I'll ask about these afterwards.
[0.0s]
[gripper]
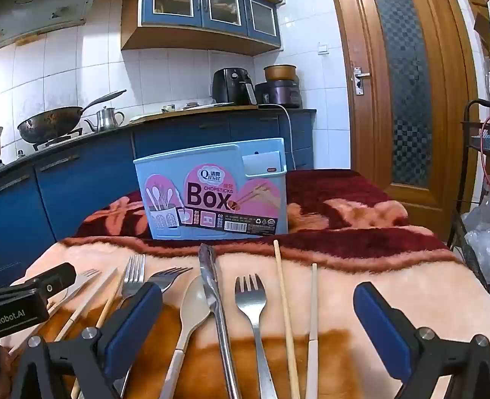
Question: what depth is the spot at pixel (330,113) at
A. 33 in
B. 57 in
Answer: B

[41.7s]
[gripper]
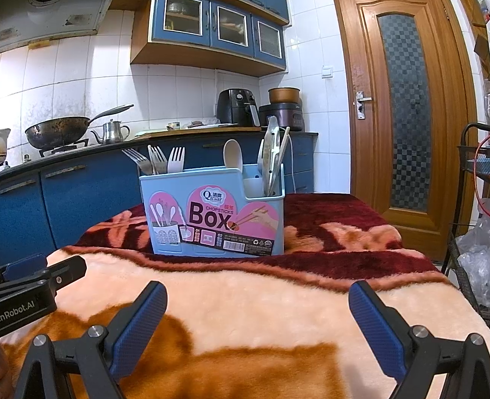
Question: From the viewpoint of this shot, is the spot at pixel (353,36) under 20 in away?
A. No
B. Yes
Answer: A

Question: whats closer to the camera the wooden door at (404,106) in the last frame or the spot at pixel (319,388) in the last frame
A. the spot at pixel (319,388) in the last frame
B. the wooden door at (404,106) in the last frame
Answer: A

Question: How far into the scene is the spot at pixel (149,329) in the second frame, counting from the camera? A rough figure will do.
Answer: 3 in

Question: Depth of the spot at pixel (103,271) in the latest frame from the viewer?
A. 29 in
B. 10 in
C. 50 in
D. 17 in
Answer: B

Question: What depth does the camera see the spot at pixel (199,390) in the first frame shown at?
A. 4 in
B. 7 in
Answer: A

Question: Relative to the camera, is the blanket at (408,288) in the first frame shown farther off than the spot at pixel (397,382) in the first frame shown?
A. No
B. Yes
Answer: B

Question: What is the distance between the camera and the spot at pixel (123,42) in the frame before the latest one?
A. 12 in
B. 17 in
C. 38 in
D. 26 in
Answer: C

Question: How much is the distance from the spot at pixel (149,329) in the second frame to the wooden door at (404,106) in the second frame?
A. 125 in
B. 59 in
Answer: B

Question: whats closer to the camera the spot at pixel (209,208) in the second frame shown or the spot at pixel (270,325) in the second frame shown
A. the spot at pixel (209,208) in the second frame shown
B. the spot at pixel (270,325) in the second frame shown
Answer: B

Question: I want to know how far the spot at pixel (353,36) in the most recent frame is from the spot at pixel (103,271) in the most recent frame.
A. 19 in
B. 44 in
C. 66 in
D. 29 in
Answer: C

